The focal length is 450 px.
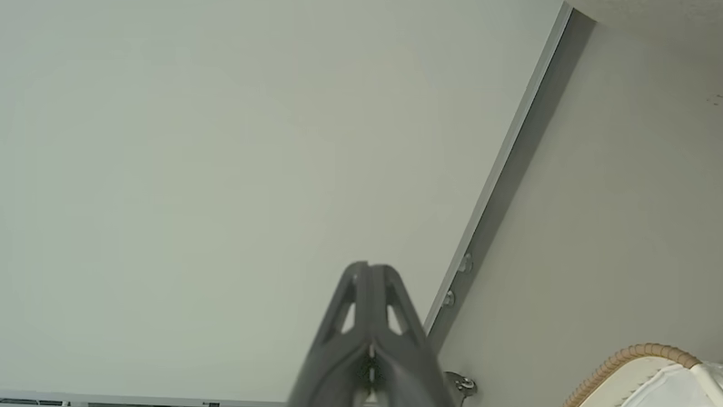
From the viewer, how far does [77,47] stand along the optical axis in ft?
1.923

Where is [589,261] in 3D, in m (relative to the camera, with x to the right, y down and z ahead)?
(0.325, 0.082, 0.631)

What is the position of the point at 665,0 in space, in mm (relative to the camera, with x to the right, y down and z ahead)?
(177, -118, 266)

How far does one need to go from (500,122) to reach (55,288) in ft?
2.596

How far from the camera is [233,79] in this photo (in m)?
0.639

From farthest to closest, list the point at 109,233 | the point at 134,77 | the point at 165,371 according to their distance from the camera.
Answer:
the point at 165,371, the point at 109,233, the point at 134,77

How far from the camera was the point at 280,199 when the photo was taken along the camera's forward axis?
28.86 inches

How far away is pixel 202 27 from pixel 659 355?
629 millimetres

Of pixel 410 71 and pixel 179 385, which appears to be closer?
pixel 410 71

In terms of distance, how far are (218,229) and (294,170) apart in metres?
0.165

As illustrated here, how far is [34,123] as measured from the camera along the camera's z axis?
0.614 m

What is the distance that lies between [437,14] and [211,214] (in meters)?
0.458

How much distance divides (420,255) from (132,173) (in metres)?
0.507

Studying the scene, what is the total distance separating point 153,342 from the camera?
821 millimetres

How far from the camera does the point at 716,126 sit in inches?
19.60

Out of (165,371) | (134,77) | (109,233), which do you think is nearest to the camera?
(134,77)

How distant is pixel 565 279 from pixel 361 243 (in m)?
0.337

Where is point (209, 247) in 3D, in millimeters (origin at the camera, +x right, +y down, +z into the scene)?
(-259, 75, 752)

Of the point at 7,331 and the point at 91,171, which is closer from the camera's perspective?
the point at 91,171

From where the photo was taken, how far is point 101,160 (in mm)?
654

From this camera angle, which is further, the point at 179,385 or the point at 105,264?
the point at 179,385

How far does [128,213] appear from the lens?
27.43 inches

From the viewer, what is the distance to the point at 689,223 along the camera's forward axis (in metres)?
0.503
